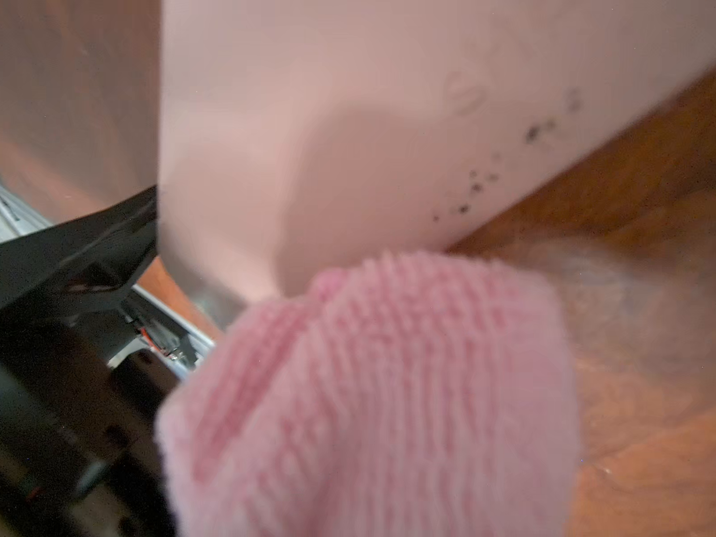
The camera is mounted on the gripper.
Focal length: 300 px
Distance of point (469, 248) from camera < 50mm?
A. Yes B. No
B
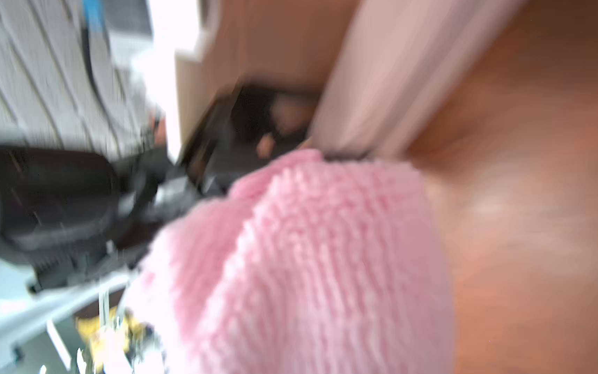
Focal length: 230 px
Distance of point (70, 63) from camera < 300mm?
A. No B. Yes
A
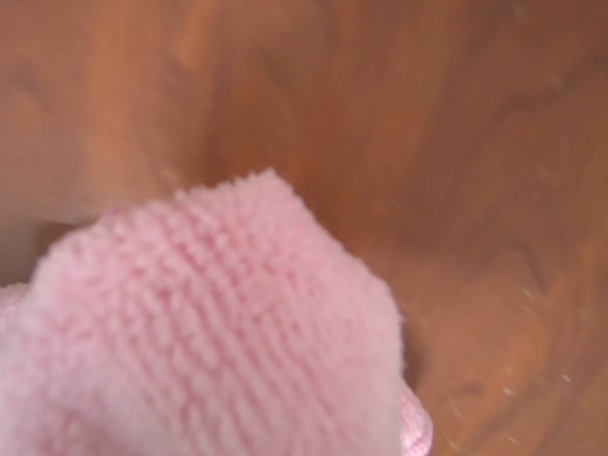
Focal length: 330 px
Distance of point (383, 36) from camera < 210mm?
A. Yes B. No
A
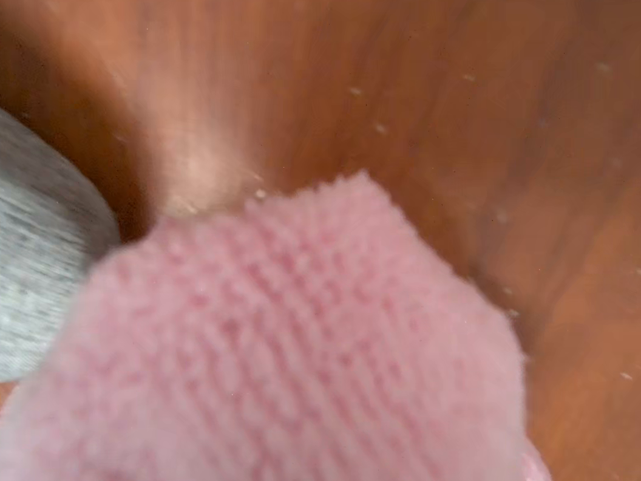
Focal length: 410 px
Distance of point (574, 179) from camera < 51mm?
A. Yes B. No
B
